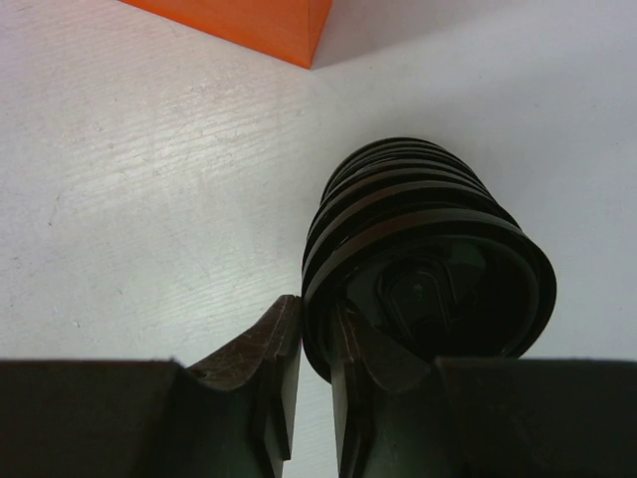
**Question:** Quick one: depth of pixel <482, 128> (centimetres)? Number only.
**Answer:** 23.4

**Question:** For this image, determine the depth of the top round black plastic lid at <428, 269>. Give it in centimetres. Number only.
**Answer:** 14.3

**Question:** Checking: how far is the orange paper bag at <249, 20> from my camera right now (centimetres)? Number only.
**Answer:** 17.4

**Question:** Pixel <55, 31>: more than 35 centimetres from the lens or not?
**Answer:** No.

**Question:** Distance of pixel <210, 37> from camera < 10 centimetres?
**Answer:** No.

